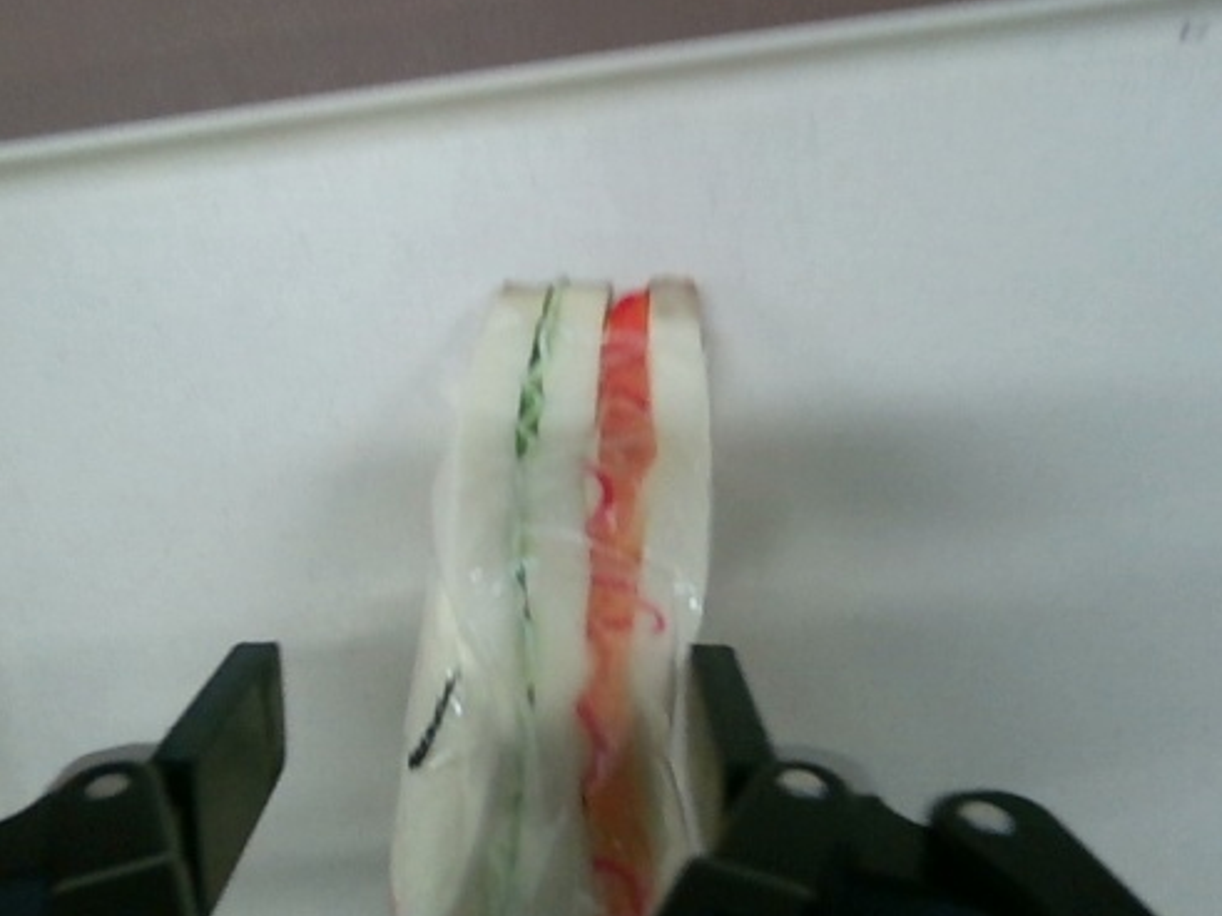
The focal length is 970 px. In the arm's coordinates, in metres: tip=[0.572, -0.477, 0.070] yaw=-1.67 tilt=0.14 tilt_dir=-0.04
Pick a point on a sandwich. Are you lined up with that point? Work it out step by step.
Sandwich: at (568, 586)
Where the gripper would land: (495, 660)
Error right in the image ≈ 0.013 m
Error up in the image ≈ 0.013 m
Image right, in the arm's axes = (cos(yaw), sin(yaw)) = (cos(-1.67), sin(-1.67)) = (-0.099, -0.995)
Image up, in the arm's axes = (-sin(yaw), cos(yaw)) = (0.995, -0.099)
Move = error right · image right + error up · image up = 0.013 · (-0.099, -0.995) + 0.013 · (0.995, -0.099) = (0.012, -0.014) m
New position = tip + move = (0.572, -0.477) + (0.012, -0.014) = (0.584, -0.491) m
Length of the move = √(0.012² + (-0.014)²) = 0.018 m
Lined up (within 0.02 m)? 0.018 < 0.02, so yes
